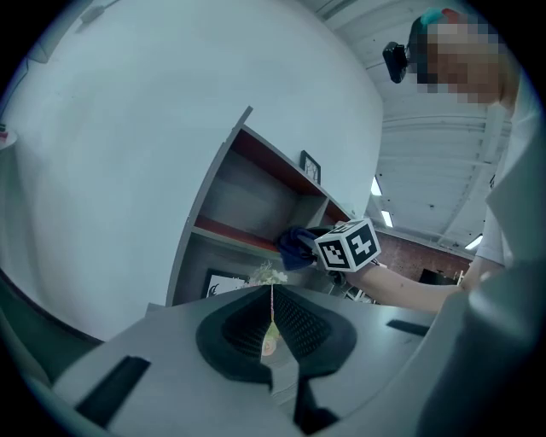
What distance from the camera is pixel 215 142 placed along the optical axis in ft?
1.021

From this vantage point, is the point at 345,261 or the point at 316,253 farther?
the point at 316,253

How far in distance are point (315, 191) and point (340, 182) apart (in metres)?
0.341

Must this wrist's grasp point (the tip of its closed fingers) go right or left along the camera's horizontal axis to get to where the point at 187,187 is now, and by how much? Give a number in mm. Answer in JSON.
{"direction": "left", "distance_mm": 239}

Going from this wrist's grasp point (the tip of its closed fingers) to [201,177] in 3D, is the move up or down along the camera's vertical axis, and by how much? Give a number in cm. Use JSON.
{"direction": "up", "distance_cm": 16.7}

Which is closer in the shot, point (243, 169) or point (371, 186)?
point (243, 169)

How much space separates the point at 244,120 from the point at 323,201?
305mm

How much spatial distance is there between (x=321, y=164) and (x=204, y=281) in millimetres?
636

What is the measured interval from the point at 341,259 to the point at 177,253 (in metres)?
0.292

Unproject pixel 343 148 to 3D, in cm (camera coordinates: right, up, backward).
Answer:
(36.9, 38.0, -58.5)

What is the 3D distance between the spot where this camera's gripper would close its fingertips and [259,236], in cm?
32.8

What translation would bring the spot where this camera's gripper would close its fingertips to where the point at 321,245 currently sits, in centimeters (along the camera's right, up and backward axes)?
(7.6, 0.7, -11.0)

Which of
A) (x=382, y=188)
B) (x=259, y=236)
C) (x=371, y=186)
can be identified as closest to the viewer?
(x=259, y=236)

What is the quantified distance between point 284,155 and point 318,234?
0.218 metres

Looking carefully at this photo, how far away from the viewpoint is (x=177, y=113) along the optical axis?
0.240 m

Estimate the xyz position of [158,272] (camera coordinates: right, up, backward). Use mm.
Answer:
(-342, -158, -289)

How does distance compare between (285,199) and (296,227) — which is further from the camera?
(285,199)

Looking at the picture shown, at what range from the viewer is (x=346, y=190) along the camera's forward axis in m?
0.653

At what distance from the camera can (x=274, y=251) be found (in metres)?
0.331

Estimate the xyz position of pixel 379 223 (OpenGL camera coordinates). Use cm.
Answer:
(337.8, -11.7, -346.4)

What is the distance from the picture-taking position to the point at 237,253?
0.412 metres

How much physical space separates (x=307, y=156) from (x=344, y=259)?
415mm

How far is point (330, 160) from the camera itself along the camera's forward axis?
54.5 cm

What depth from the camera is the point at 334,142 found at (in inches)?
21.39

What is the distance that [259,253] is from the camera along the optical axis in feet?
1.466

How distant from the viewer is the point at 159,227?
28.1 cm

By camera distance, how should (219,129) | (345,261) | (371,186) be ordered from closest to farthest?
(345,261)
(219,129)
(371,186)
